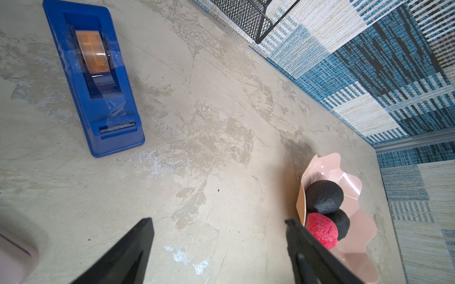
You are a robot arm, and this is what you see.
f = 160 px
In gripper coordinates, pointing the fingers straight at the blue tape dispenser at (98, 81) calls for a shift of 131 millimetres to the left and 60 millimetres up.
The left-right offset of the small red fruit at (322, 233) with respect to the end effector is 181 millimetres to the right.
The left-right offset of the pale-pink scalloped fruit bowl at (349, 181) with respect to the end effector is 326 millimetres to the right.
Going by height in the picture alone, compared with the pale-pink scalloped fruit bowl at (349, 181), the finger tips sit lower.
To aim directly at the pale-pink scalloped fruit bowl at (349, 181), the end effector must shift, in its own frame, down.
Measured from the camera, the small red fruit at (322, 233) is 274 millimetres away.
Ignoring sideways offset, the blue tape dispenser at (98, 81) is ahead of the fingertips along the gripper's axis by 125 millimetres.
